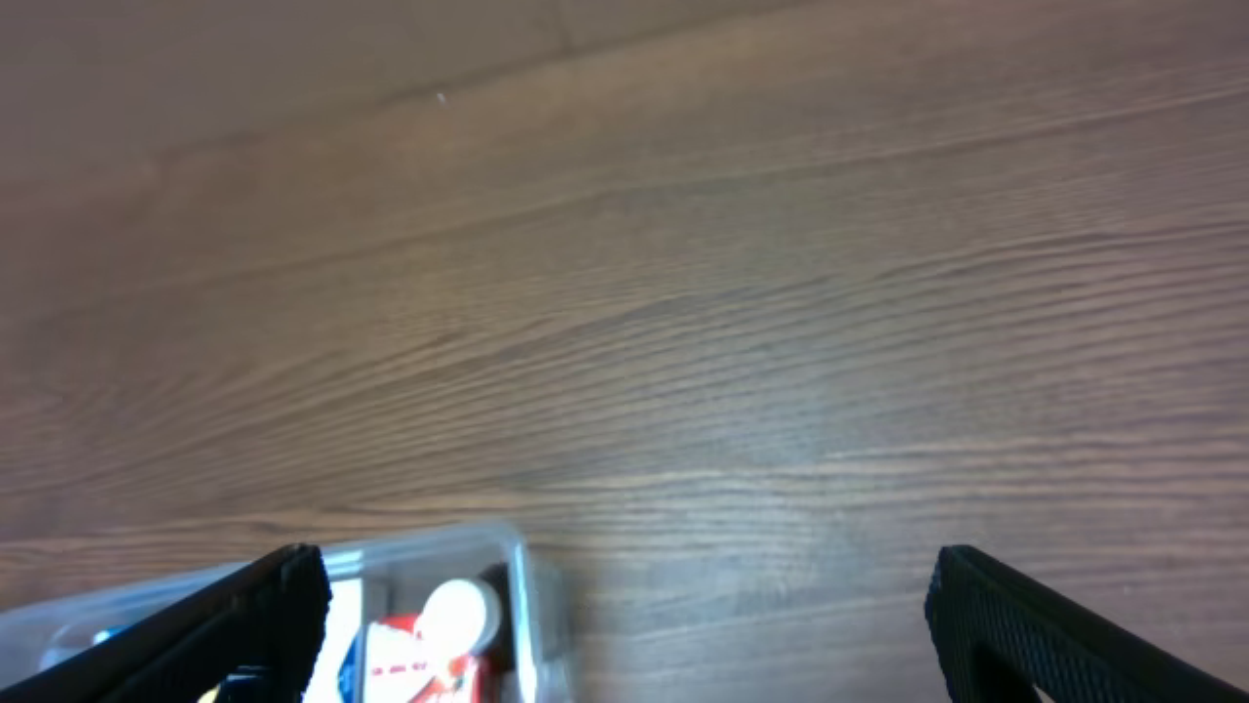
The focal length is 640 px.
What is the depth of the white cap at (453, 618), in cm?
27.3
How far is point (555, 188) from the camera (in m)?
0.505
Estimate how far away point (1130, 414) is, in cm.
34.8
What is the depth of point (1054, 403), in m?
0.359
